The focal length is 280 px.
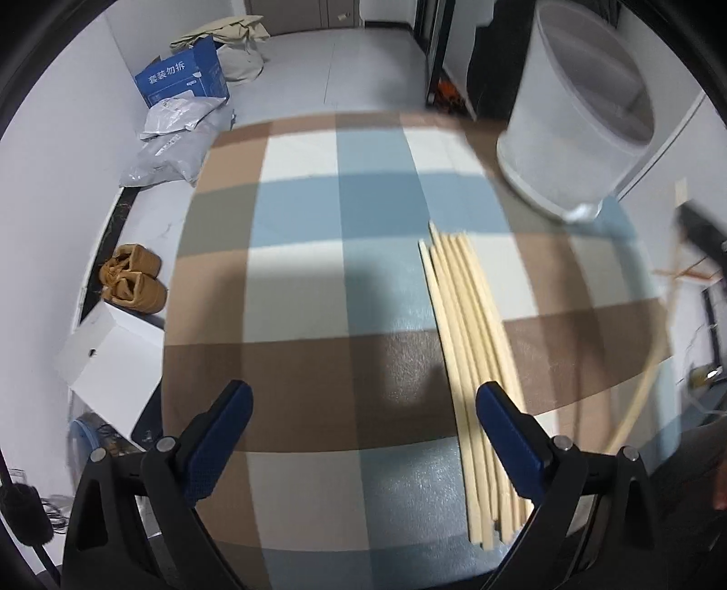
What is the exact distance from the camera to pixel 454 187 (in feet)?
0.592

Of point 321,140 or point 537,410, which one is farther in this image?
point 321,140

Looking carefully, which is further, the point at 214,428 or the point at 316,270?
the point at 316,270

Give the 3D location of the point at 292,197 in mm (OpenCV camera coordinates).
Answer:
(-47, -79, 176)

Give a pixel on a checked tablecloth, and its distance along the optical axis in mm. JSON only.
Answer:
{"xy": [317, 290], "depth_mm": 155}

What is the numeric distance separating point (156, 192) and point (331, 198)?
0.876 m

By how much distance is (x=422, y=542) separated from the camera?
11.1 cm

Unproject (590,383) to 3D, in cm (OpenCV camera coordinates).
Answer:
(14.9, 4.6, 13.5)

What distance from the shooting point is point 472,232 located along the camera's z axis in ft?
0.553

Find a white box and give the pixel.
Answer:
[108,358]

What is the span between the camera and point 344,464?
0.414 ft

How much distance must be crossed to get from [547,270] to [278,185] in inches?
7.77

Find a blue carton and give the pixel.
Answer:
[181,81]

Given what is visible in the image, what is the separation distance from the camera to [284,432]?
13.1 cm

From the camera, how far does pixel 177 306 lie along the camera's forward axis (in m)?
0.150

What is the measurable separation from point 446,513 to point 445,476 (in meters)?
0.023

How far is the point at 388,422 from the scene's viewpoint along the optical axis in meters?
0.133

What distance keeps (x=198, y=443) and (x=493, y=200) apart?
22.0cm

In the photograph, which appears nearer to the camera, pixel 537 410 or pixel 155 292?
pixel 537 410

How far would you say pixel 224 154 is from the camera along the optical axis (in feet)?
0.632
